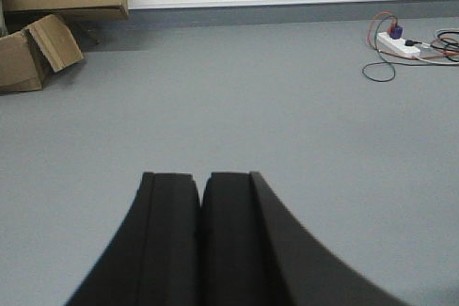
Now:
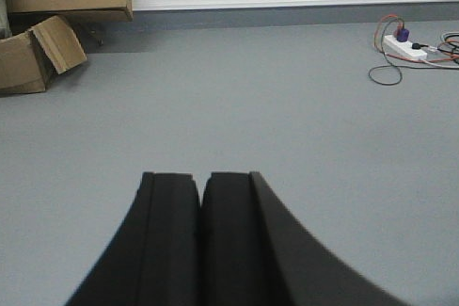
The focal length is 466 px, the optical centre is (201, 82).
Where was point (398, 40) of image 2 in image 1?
[391, 37]
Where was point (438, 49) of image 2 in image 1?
[431, 46]
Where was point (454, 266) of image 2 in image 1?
[447, 259]
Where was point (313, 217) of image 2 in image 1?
[308, 211]
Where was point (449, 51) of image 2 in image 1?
[442, 48]
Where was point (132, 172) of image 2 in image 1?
[129, 171]
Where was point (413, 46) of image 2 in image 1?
[406, 43]
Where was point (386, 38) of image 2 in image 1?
[379, 35]
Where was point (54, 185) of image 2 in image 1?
[51, 183]
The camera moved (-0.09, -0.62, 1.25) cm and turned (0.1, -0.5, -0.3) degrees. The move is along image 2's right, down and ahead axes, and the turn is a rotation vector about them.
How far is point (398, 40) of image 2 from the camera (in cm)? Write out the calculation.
In image 1: (391, 37)
Lens distortion: small
Without the rotation = (391, 37) rotated by (-0.1, 0.5, 0.3) degrees = (396, 39)
Disparity in x = 396 - 398 = -2 px, too small to triangulate
Estimated depth ~ 215.0 cm
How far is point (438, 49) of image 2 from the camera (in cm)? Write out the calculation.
In image 1: (431, 46)
Lens distortion: small
Without the rotation = (431, 46) rotated by (-0.1, 0.5, 0.3) degrees = (436, 48)
Disparity in x = 436 - 438 = -2 px, too small to triangulate
Estimated depth ~ 209.9 cm
